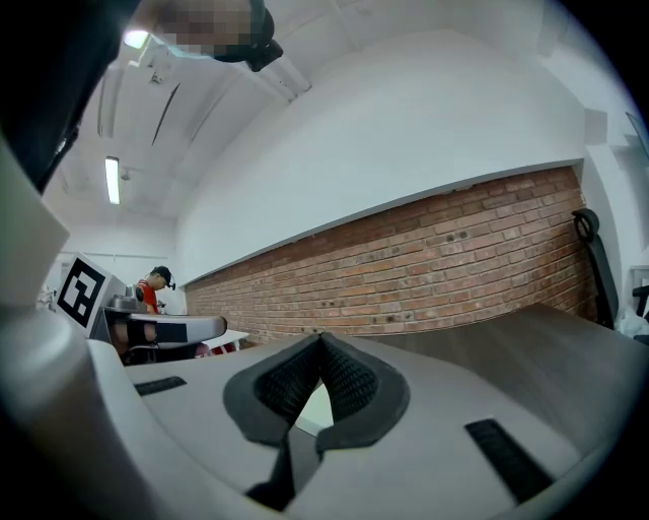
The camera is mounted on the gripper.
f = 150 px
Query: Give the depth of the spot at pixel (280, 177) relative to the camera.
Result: Roughly 1.047 m.
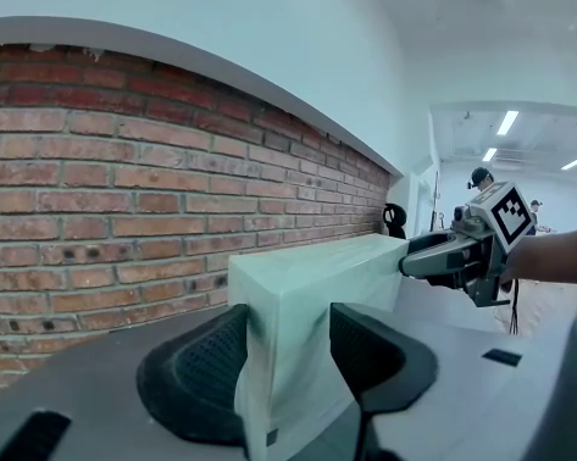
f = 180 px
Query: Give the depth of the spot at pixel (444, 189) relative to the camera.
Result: Roughly 4.543 m.
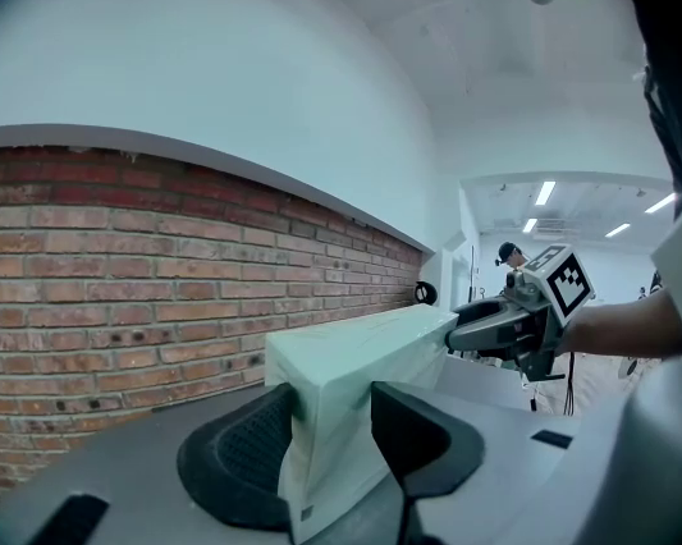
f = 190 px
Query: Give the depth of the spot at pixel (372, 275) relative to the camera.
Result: Roughly 1.107 m.
